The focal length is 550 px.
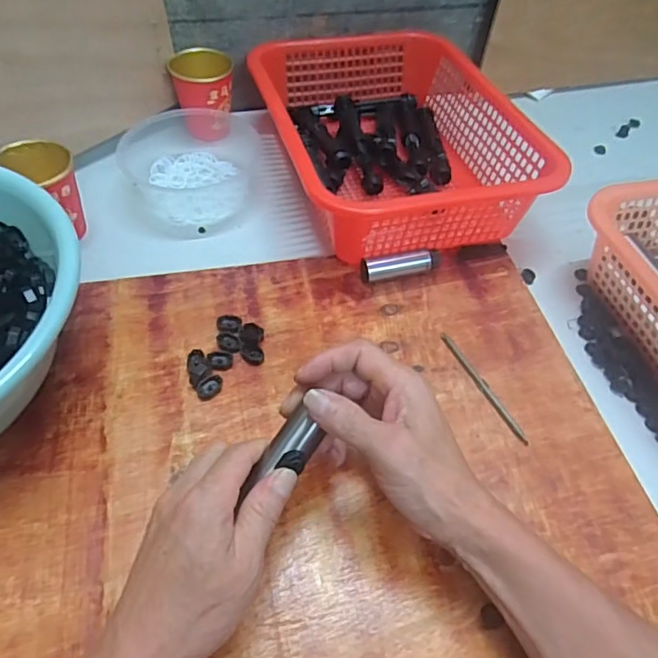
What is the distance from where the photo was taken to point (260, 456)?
347 mm

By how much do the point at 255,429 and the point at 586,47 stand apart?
69.0 cm

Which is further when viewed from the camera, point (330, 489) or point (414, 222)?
point (414, 222)

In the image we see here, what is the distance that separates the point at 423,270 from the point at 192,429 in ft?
0.840

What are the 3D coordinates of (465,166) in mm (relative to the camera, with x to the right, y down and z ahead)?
(158, -187, 640)

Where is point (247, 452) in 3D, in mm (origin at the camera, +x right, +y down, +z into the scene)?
(-50, 77, 345)

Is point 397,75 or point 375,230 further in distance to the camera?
point 397,75

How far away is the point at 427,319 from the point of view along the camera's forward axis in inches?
19.94

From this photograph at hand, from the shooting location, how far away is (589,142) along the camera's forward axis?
72.0 centimetres

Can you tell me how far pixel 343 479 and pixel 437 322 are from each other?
17.5 centimetres

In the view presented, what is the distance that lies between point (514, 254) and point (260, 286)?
26.4 cm

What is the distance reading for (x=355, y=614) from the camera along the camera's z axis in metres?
0.354

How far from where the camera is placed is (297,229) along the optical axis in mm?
587

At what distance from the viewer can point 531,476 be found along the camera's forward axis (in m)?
0.418

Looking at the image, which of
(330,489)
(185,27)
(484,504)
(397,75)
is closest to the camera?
(484,504)

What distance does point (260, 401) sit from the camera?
0.444 m

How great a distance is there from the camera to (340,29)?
0.676m

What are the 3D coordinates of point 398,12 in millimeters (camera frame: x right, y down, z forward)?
(84, -383, 671)

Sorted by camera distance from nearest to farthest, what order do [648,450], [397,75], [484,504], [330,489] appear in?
[484,504] → [330,489] → [648,450] → [397,75]

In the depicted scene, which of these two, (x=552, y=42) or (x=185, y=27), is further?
(x=552, y=42)

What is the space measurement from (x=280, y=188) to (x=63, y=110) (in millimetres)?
237

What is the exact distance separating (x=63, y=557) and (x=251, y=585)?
147mm

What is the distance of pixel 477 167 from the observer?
627mm
